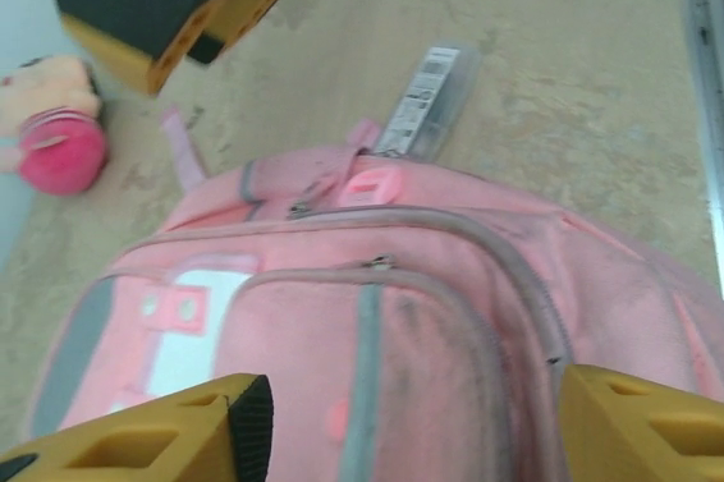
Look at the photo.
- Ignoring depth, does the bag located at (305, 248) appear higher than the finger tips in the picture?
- Yes
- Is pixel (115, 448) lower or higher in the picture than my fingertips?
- Lower
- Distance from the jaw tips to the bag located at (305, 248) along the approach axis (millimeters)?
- 134 mm
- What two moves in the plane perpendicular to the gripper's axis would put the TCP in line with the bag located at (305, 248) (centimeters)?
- Left 5 cm; down 5 cm
